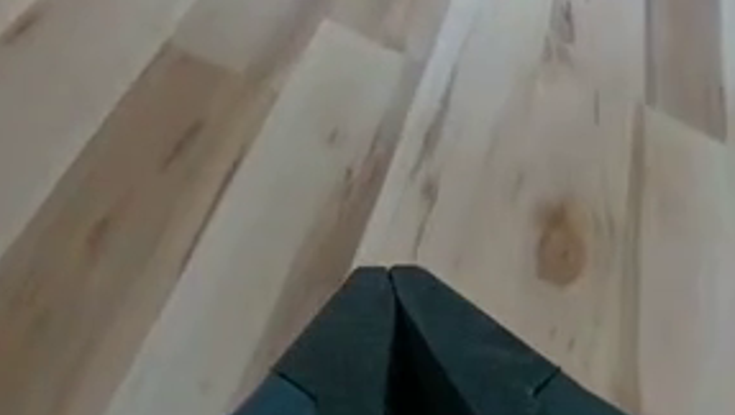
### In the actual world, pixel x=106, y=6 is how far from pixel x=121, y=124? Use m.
~0.053 m

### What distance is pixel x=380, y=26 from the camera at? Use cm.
32.8 cm, roughly.

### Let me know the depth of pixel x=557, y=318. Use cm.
Around 27.3 cm.

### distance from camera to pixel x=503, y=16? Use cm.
Pixel x=503, y=16 sits about 36.1 cm away.

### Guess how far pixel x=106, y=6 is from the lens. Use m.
I'd estimate 0.282 m.

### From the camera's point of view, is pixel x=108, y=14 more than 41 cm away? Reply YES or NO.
NO.

